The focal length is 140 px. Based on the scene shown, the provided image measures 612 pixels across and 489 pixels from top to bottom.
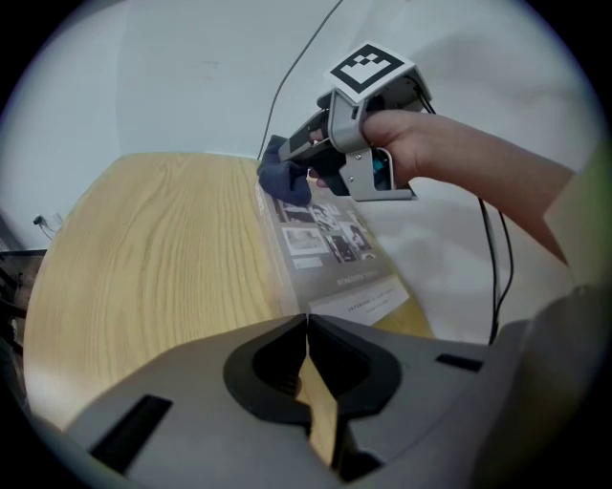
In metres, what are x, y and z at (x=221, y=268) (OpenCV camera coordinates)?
(-0.087, 0.027, 0.136)

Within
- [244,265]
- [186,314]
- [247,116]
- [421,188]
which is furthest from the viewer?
[247,116]

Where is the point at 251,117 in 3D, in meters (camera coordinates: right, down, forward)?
(-0.172, -0.402, 0.359)

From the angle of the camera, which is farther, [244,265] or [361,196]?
[244,265]

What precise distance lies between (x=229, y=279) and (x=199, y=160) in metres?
0.30

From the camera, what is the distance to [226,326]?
103 mm

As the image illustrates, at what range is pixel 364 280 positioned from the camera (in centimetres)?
16.1

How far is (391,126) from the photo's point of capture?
0.08 metres

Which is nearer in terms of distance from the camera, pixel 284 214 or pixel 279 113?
pixel 284 214

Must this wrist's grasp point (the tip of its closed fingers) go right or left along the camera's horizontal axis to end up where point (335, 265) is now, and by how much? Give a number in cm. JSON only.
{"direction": "right", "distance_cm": 2.5}

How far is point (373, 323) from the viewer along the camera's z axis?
12.8 centimetres

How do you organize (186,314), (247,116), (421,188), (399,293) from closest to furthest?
(186,314) → (399,293) → (421,188) → (247,116)

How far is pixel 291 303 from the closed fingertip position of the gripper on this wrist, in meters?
0.02

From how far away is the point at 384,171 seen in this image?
0.343ft

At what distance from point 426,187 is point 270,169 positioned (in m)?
0.32

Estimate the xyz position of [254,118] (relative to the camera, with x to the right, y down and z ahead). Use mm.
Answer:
(-164, -401, 364)

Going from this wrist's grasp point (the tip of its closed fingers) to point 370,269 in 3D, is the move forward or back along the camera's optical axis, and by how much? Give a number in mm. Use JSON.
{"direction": "forward", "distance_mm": 69}

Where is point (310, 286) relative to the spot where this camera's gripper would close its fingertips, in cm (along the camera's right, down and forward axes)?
(-0.4, -1.4, 2.0)

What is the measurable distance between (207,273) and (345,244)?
0.17m

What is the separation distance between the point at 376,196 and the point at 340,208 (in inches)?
6.03

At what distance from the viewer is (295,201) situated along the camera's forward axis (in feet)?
0.62

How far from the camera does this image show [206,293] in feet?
0.37

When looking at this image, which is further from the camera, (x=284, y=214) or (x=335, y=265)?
(x=284, y=214)

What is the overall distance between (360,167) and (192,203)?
22.1 cm

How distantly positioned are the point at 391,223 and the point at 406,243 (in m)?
0.06

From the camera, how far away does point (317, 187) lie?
11.07 inches

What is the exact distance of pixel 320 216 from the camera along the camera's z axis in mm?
213
